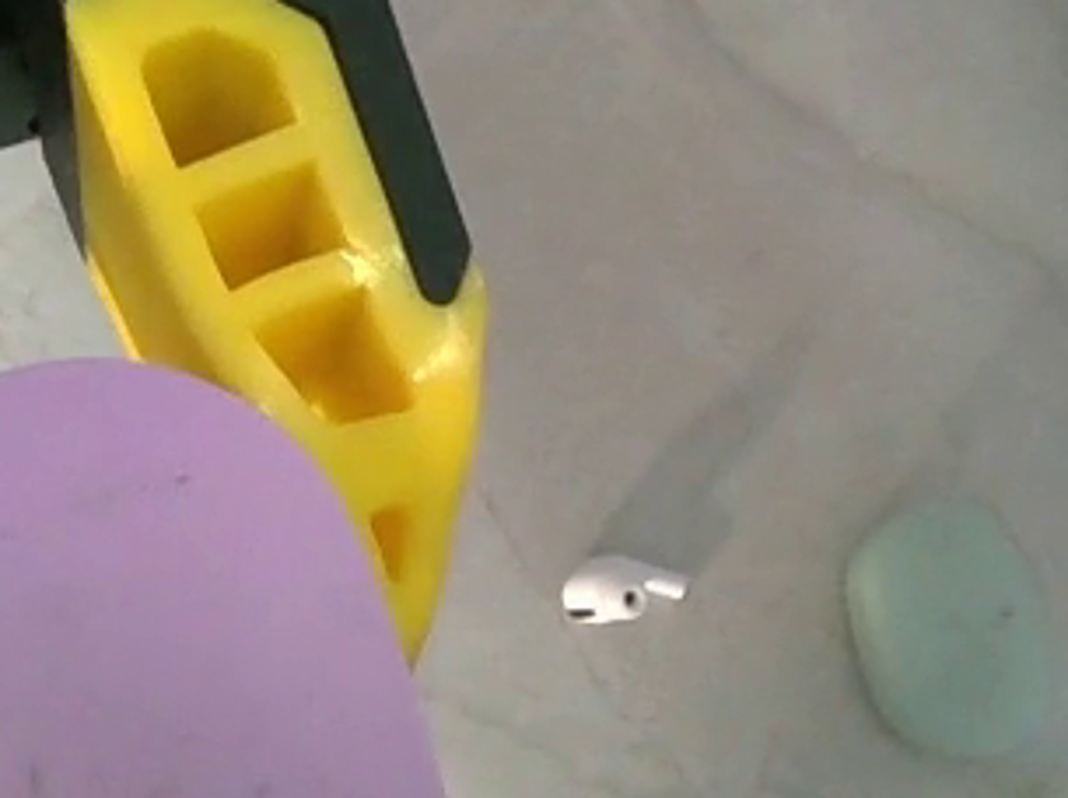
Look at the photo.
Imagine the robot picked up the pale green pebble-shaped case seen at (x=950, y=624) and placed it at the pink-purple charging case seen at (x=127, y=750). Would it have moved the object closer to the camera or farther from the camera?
Closer.

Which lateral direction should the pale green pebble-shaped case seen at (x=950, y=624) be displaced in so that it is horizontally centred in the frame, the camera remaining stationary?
Left.

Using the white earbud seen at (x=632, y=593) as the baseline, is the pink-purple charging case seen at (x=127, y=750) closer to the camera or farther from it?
Closer.

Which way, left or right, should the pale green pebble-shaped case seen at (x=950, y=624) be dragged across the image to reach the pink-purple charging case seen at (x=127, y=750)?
Left.

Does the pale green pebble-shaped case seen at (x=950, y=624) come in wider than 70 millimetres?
No.

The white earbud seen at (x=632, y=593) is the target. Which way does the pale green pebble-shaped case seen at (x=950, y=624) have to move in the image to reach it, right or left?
Left.

